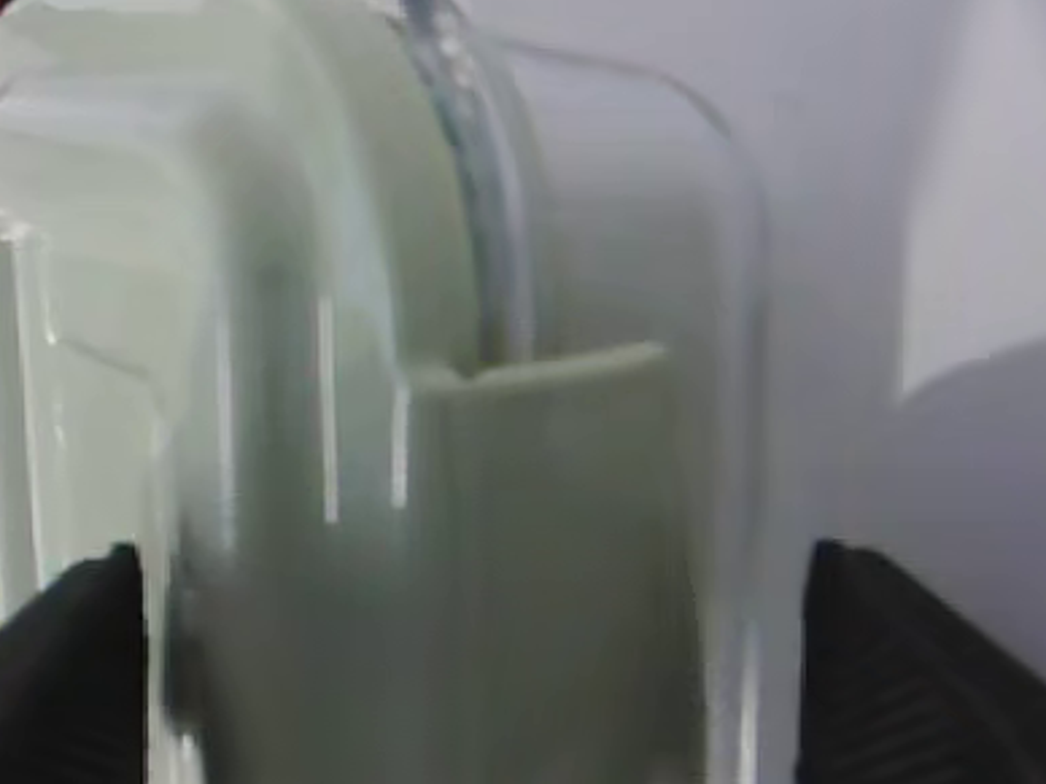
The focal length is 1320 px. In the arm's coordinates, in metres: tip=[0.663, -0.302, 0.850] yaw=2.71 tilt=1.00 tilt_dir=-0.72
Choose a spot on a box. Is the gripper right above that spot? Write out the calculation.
Box: pixel (416, 569)
Where the gripper would land: (464, 632)
Offset right in the picture ≈ 0.016 m (measured in the arm's xy plane; from this camera angle, the point appears left of the landing spot)
Offset up in the picture ≈ 0.014 m
Picture right, in the arm's axes = (cos(yaw), sin(yaw)) = (cos(2.71), sin(2.71)) = (-0.908, 0.418)
Picture up, in the arm's axes = (-sin(yaw), cos(yaw)) = (-0.418, -0.908)
Move = offset right × picture right + offset up × picture up = 0.016 × (-0.908, 0.418) + 0.014 × (-0.418, -0.908) = (-0.020, -0.006) m
Target = tip + move = (0.663, -0.302) + (-0.020, -0.006) = (0.643, -0.308) m
Distance to move = √((-0.020)² + (-0.006)²) = 0.021 m
Lined up (within 0.02 m)? 0.021 ≥ 0.02, so no
